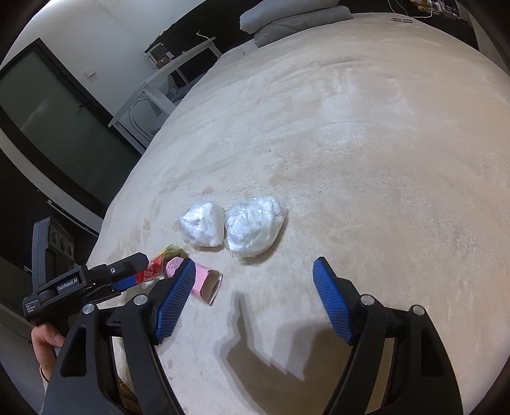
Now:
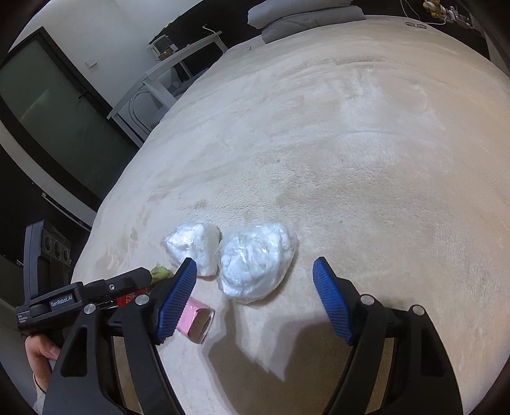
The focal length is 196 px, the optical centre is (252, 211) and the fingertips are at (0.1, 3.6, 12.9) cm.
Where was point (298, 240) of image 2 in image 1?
[287, 209]
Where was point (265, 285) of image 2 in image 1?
[262, 239]
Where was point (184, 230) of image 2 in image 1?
[195, 208]
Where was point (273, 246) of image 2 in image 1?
[267, 210]
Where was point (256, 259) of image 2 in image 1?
[254, 218]
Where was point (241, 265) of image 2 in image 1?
[243, 222]
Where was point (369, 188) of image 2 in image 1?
[342, 164]
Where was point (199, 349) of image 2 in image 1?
[209, 311]
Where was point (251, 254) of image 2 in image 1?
[250, 214]
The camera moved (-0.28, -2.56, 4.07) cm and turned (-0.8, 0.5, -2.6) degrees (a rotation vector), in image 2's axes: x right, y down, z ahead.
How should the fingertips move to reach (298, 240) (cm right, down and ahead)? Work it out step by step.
In image 1: (287, 209)
Lens distortion: small
Without the rotation = (287, 209) rotated by (0.8, -0.5, 2.6) degrees = (285, 208)
Disparity in y = 208 − 240 = -32 px
Pixels from centre = 208 − 211 = -3 px
Depth = (focal length × move down − pixels from centre × move ahead) ÷ disparity = (196 × (-2.56) − (-3) × 4.07) ÷ (-32) = (-501.76 − (-12.21)) ÷ (-32) = -489.55 ÷ (-32) = 15.3 cm
Right of the camera = (x − centre x) × depth ÷ focal length = (298 − 252) × 15.3 ÷ 196 = 3.6 cm
Down from the camera = (y − centre y) × depth ÷ focal length = (240 − 211) × 15.3 ÷ 196 = 2.3 cm
Offset = (right, down, depth) − fingertips = (3.6, 2.3, 15.3) − (0.1, 3.6, 12.9) = (3.5, -1.3, 2.4) cm
Between the fingers? no
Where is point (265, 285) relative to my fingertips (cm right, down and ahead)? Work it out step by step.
In image 1: (262, 239)
Lens distortion: too large to triangulate
Depth by eye ≈ 11.8 cm
Right of the camera ≈ 0.8 cm
Down from the camera ≈ 4.7 cm
Offset = (right, down, depth) − fingertips = (0.8, 4.7, 11.8) − (0.1, 3.6, 12.9) = (0.7, 1.1, -1.1) cm
Between the fingers? yes
